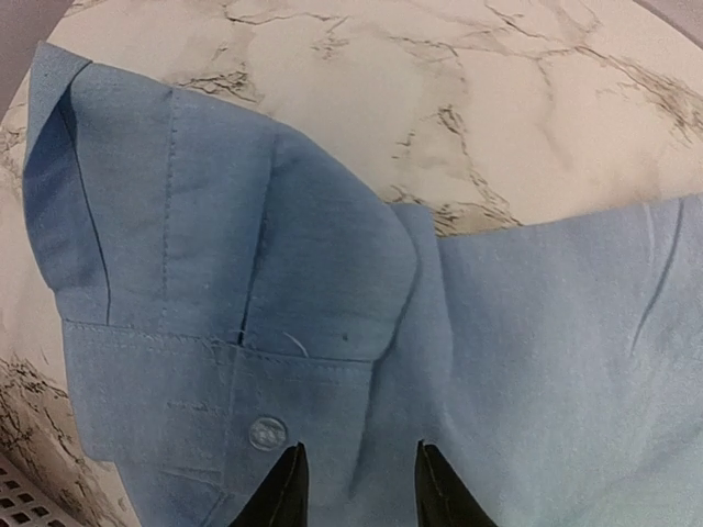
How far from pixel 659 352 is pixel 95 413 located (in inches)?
9.02

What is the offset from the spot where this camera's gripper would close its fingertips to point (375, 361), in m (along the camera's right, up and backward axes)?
(0.004, 0.025, -0.020)

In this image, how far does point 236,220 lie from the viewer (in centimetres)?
9.6

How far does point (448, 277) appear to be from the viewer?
0.404 ft

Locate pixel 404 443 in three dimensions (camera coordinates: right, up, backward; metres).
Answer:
(0.015, -0.057, -0.113)

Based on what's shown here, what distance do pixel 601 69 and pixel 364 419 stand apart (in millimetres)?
191

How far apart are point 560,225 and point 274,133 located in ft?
0.360

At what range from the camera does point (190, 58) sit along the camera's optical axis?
0.456 ft

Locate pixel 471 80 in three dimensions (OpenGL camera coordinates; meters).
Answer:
(0.047, 0.079, -0.136)

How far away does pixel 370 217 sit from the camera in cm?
10.2

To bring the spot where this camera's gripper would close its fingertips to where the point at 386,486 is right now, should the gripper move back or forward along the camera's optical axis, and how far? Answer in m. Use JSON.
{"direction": "forward", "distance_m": 0.020}

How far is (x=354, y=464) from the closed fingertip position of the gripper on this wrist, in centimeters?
2.4

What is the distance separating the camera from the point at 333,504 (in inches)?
4.43

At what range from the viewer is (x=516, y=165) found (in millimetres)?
132

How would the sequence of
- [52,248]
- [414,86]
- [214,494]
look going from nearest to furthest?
[52,248] → [214,494] → [414,86]

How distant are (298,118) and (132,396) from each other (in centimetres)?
11.8

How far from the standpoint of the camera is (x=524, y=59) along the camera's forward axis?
0.138 m

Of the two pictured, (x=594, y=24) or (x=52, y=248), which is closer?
(x=52, y=248)

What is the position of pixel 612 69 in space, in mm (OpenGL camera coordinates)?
(128, 102, -138)

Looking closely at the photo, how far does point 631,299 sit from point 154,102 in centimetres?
18.0

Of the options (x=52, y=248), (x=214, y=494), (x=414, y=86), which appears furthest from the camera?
(x=414, y=86)

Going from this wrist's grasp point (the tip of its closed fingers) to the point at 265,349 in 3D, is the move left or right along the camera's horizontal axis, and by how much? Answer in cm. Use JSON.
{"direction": "left", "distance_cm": 2.9}

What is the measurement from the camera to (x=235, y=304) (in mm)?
105

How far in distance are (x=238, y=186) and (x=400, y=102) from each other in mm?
78

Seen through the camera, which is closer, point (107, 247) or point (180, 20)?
point (107, 247)

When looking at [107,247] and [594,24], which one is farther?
[594,24]

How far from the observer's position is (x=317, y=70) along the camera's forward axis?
5.40 inches
